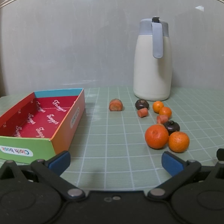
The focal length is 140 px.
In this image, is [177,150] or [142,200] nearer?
[142,200]

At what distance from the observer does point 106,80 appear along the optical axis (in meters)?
0.603

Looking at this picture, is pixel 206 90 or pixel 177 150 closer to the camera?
pixel 177 150

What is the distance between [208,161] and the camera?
0.184 metres

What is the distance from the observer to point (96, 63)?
1.879ft

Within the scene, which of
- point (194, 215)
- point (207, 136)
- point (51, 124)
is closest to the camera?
point (194, 215)

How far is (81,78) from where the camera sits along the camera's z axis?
59.9cm

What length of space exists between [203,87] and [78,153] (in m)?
0.675

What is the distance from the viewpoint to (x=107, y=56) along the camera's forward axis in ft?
1.839

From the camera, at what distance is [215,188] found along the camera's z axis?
0.160ft

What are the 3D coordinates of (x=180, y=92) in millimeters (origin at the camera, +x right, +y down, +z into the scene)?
(279, -82, 520)

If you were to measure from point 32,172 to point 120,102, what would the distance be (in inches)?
12.01

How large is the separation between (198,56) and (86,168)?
2.181ft

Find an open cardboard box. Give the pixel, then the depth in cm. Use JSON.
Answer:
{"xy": [41, 141], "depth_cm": 16.8}

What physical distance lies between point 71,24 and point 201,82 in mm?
674

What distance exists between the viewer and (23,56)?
1.790ft

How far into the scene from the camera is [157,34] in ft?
1.021

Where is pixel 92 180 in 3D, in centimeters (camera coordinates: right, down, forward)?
(-2.8, 9.3, 17.6)
